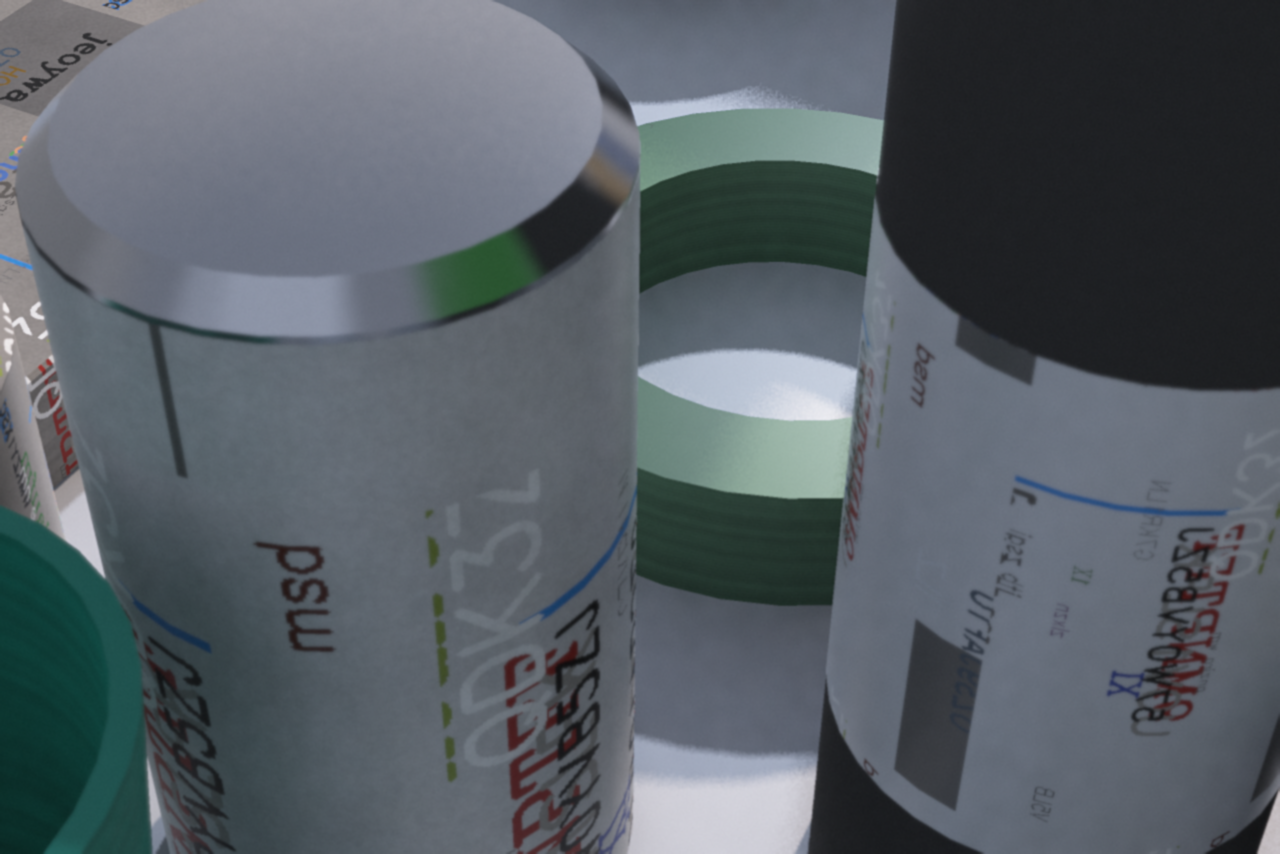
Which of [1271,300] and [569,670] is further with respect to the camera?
[569,670]

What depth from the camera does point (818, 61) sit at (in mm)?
456

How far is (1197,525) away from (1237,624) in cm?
1.7

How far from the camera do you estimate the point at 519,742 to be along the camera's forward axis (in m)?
0.24

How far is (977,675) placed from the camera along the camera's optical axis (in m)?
0.22

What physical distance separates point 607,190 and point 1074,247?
4.9 centimetres

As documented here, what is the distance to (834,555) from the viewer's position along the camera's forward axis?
32.0 centimetres

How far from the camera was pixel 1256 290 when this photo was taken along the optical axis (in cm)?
18.2

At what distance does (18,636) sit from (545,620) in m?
0.06

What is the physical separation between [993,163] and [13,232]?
0.23 metres

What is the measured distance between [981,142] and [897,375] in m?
0.03

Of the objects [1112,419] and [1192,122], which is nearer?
[1192,122]

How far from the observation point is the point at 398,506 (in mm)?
205

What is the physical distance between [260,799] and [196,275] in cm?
7.5

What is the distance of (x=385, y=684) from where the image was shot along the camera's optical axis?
0.22m

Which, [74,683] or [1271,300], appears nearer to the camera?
[1271,300]

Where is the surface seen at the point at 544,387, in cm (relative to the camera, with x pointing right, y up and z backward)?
(-1.0, 0.4, -20.6)

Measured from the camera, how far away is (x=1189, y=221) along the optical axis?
0.583 feet

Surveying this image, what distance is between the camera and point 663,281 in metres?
0.39

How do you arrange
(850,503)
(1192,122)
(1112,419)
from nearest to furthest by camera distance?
(1192,122), (1112,419), (850,503)

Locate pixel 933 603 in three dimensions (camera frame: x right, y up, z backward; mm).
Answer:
(33, -20, -222)

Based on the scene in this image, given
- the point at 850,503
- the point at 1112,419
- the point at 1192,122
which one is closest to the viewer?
the point at 1192,122

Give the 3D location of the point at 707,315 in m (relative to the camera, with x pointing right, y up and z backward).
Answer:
(0.013, 0.021, -0.385)
